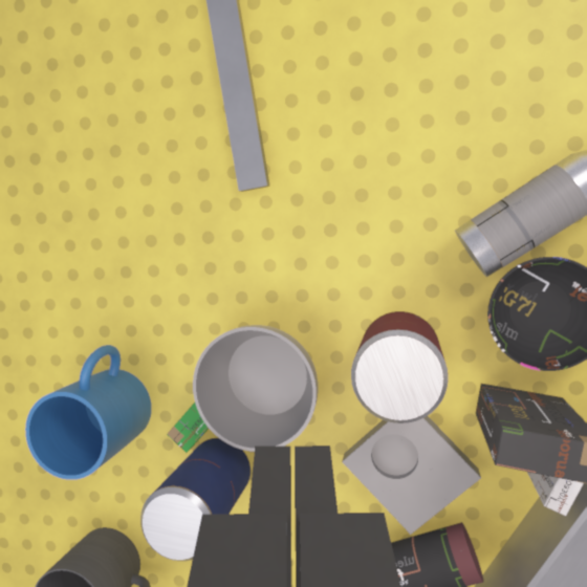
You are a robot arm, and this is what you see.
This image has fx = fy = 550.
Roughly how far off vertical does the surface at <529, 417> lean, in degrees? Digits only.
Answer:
0
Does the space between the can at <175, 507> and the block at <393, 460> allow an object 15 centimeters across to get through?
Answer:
no
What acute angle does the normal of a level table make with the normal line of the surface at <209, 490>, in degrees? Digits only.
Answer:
90
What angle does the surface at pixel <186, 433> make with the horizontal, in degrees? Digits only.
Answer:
0
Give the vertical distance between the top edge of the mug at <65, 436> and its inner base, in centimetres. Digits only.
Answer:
9
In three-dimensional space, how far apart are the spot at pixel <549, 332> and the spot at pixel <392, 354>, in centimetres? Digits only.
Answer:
17
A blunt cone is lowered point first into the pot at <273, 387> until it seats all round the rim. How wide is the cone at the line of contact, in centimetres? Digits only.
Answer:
11
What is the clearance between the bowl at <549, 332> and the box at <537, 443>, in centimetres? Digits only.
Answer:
3
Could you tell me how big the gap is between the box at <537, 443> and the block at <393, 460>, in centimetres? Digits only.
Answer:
3
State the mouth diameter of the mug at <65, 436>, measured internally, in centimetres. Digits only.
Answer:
8
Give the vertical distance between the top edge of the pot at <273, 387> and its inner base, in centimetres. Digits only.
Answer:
5
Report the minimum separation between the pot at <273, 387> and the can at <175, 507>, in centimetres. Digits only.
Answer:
2
